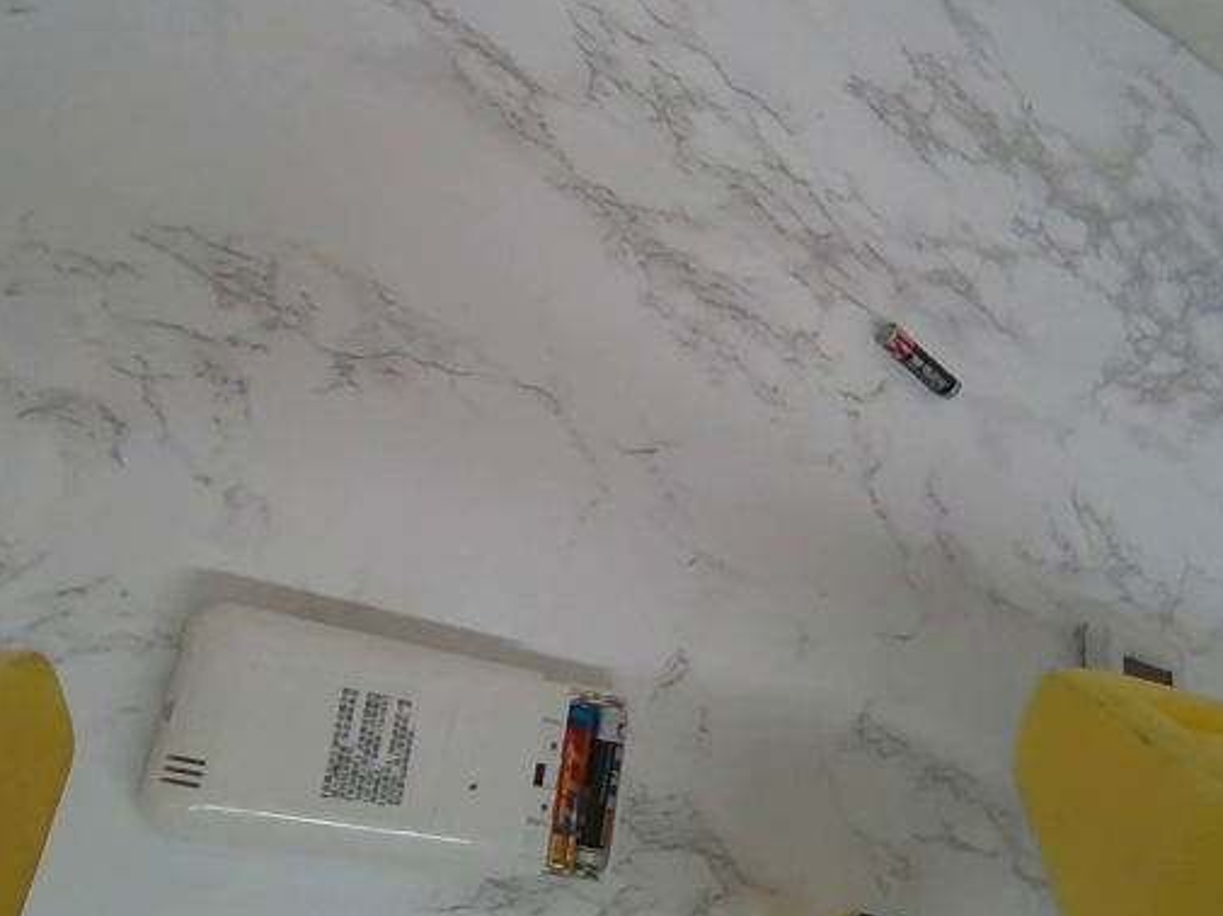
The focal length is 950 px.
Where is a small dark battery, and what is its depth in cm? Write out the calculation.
Pixel: (894, 340)
Endpoints: (880, 327), (954, 394)
Size in the image = √((954 − 880)² + (394 − 327)²) = 100 px
Real size ≈ 4.3 cm
Depth = focal length × real size ÷ size in the image = 950 × 4.3 ÷ 100 = 40.9 cm
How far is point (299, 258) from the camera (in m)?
0.270
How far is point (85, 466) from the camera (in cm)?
22.9
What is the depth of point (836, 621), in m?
0.341
